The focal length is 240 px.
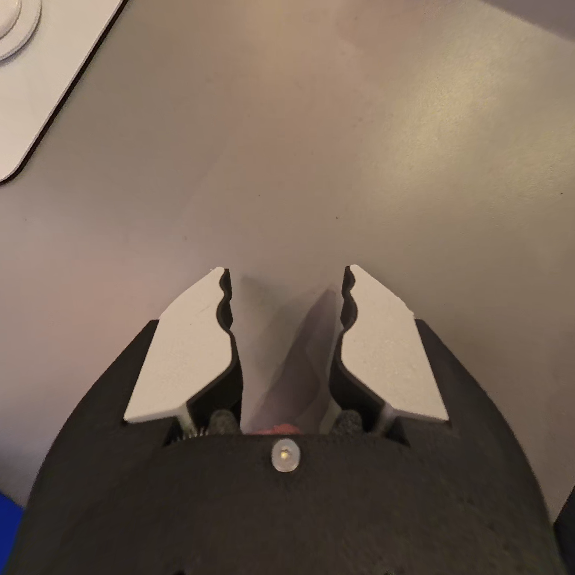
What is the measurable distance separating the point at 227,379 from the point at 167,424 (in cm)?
1.8

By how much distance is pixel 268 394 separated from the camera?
0.15m

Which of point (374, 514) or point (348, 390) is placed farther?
point (348, 390)

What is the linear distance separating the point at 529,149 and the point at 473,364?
141 mm

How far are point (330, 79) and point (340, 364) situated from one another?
19.0cm

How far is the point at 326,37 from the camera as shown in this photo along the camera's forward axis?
0.550 feet

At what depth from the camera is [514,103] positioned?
157 mm

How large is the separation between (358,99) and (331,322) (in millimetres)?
151

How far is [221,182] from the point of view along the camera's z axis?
164mm

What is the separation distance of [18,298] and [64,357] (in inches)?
2.08

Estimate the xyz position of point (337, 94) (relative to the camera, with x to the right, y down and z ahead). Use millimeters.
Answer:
(34, -131, 164)

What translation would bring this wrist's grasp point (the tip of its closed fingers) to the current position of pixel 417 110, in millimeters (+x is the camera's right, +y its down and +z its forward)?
(86, -107, 17)

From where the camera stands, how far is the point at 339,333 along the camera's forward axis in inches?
5.98

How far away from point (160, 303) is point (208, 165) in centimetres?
9.9

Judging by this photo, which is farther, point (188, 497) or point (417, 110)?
point (417, 110)

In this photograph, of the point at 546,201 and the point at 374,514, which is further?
the point at 546,201

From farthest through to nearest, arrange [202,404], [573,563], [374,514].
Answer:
[573,563]
[202,404]
[374,514]

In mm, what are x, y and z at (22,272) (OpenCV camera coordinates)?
(-182, -10, 166)

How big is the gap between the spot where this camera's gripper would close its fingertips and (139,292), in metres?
0.10

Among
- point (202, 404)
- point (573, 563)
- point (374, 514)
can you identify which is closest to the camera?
point (374, 514)

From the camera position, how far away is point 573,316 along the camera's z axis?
0.14 m

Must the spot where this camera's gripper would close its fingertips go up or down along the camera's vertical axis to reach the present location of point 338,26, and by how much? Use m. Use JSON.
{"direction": "up", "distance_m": 0.171}

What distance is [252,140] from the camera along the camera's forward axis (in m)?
0.17

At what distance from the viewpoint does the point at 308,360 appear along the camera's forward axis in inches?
5.98

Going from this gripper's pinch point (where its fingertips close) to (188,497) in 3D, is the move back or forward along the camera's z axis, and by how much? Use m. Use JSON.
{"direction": "back", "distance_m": 0.099}

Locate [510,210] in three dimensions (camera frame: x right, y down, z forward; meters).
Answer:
(0.140, -0.048, 0.152)

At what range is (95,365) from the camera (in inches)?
6.24
